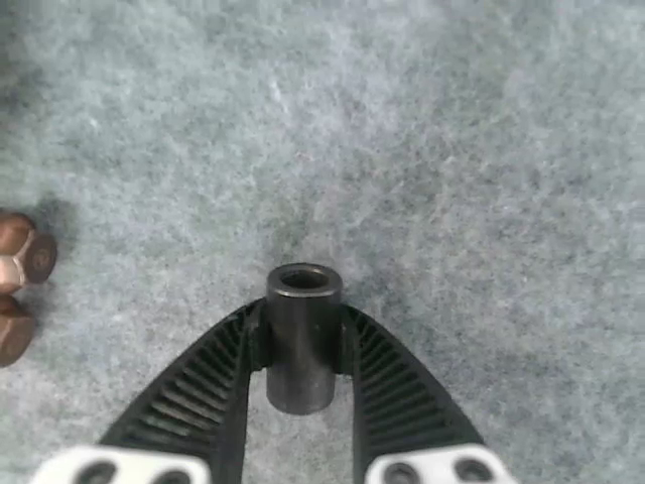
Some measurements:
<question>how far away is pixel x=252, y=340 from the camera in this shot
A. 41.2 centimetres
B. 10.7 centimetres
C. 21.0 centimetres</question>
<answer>B. 10.7 centimetres</answer>
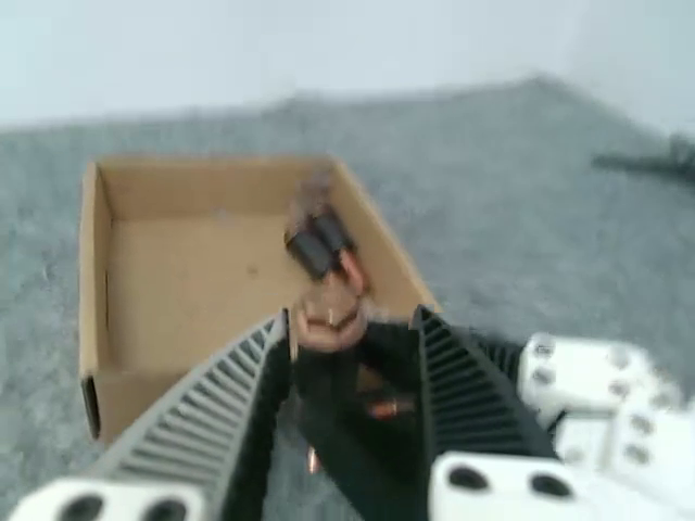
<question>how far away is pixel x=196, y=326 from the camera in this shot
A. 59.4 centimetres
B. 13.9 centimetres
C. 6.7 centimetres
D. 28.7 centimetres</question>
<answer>D. 28.7 centimetres</answer>
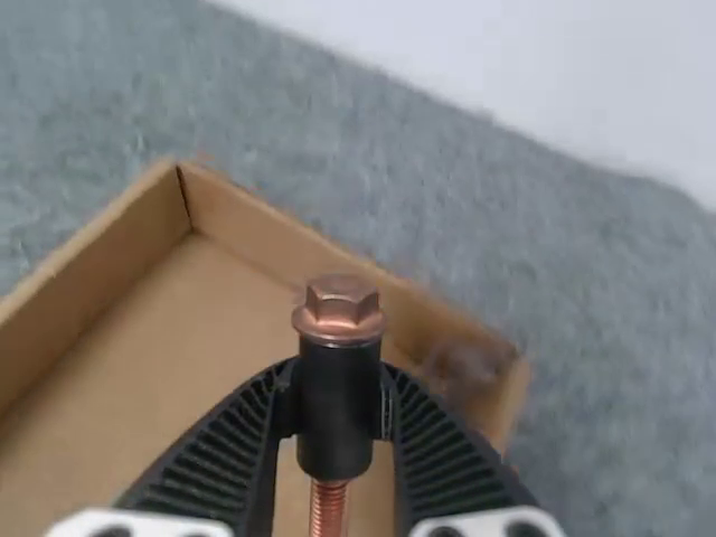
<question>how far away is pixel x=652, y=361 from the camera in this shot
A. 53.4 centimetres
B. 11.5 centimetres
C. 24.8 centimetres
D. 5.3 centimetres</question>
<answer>C. 24.8 centimetres</answer>
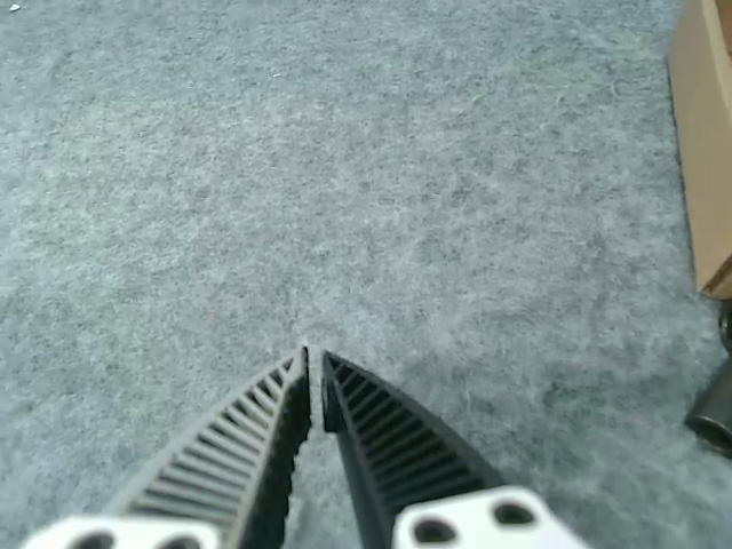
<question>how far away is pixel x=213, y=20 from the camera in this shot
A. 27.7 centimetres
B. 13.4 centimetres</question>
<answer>A. 27.7 centimetres</answer>
